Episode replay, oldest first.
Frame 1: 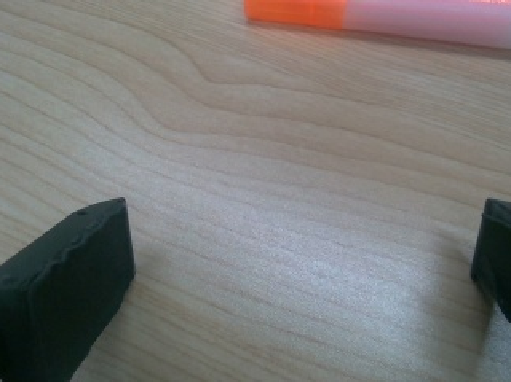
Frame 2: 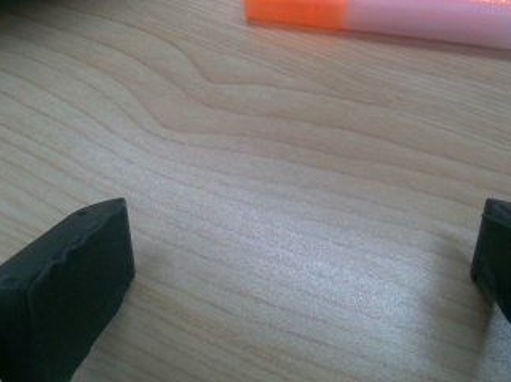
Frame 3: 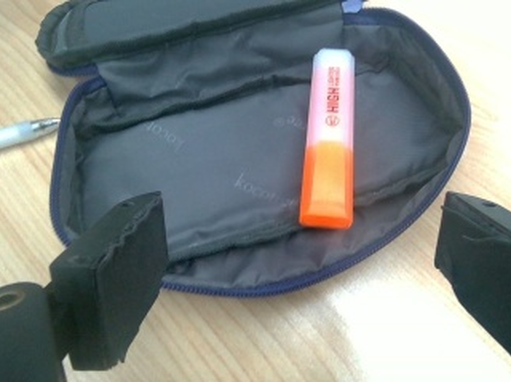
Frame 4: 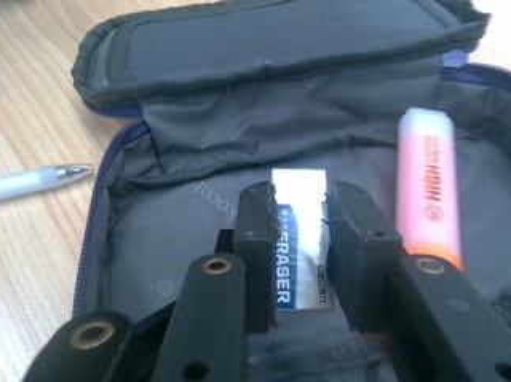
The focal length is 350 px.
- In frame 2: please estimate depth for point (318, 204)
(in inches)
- Roughly 4.1 in from the viewpoint.
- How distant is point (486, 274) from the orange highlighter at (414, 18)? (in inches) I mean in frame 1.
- 3.8 in or so.
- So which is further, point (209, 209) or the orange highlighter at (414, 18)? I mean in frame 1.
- The farther one is the orange highlighter at (414, 18).
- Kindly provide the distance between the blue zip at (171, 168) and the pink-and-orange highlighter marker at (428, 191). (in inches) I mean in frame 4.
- Straight line: 4.7 in.
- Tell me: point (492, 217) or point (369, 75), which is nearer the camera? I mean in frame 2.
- Looks like point (492, 217).
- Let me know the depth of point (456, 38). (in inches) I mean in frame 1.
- 5.1 in or so.
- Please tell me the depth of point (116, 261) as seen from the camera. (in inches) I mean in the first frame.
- It's roughly 3.0 in from the lens.
